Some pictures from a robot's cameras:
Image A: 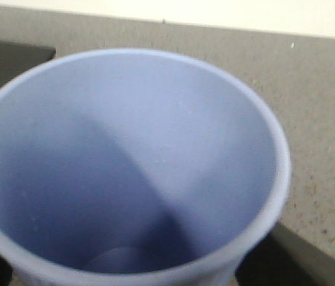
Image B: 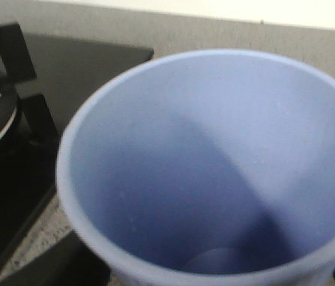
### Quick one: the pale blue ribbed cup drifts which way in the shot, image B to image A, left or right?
Left

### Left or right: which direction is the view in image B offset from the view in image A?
Left

